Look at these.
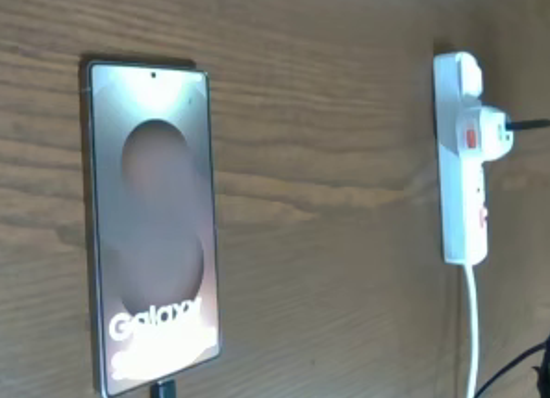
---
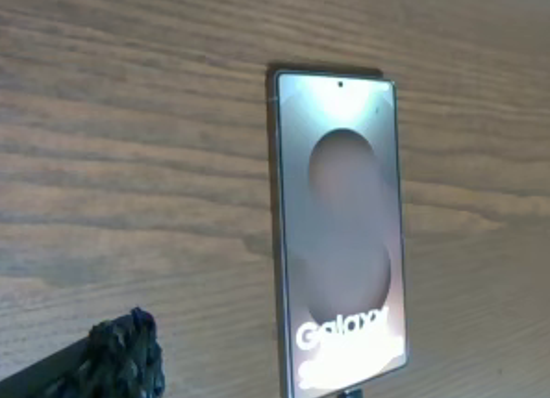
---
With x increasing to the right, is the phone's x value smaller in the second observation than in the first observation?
no
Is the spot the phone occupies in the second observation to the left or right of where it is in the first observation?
right
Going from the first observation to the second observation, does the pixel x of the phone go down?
no
